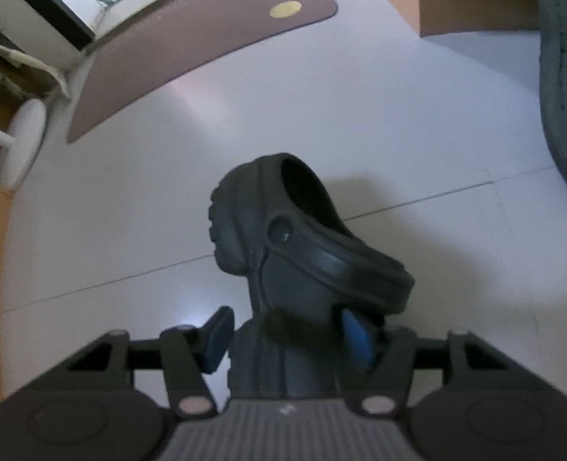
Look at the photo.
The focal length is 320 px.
the brown mat seen at (201, 43) compared to the dark grey clog seen at (290, 262), nearer - The dark grey clog
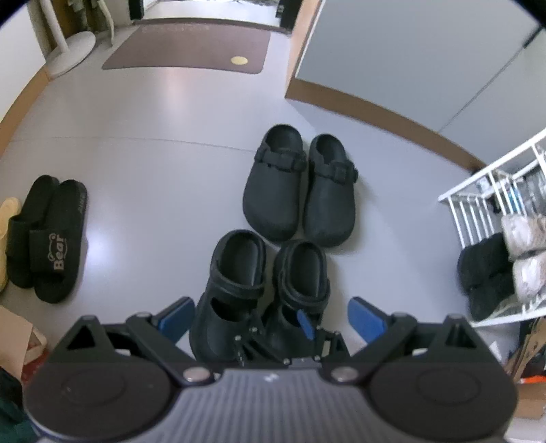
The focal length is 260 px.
the brown mat seen at (187, 55) compared to the surface at (470, 336), nearer - The surface at (470, 336)
